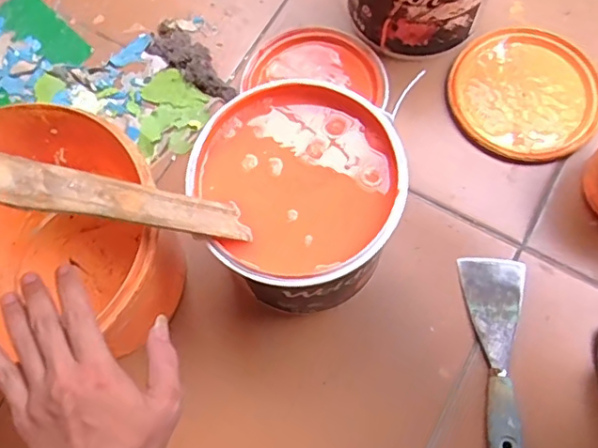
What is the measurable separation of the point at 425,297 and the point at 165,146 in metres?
0.35

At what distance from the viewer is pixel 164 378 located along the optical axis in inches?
14.61

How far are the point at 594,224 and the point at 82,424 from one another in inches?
21.87

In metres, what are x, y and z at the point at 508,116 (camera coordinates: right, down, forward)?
(0.250, -0.129, 0.661)

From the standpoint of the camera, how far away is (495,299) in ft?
1.95

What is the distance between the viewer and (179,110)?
676mm

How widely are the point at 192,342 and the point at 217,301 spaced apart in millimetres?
49

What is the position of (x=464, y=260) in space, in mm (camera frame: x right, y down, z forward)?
(180, 40, 611)

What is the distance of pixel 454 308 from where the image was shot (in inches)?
23.40

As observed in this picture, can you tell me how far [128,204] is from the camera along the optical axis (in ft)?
1.25

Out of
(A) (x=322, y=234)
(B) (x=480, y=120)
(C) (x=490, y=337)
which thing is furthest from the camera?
(B) (x=480, y=120)

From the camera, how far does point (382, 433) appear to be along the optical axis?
58.0 centimetres

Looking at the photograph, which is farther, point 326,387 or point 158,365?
point 326,387

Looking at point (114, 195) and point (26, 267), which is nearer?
point (114, 195)

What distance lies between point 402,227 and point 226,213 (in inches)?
9.49

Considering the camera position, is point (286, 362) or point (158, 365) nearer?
point (158, 365)

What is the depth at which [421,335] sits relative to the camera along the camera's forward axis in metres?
0.59

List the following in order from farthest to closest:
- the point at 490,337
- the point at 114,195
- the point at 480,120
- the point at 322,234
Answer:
the point at 480,120 > the point at 490,337 > the point at 322,234 > the point at 114,195

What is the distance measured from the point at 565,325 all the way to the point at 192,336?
39.1cm

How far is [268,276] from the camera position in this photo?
43.1 centimetres

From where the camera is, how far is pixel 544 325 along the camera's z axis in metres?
0.59

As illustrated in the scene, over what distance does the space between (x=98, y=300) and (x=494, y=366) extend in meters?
0.42

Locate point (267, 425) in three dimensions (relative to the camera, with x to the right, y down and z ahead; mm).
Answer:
(-33, 207, 580)
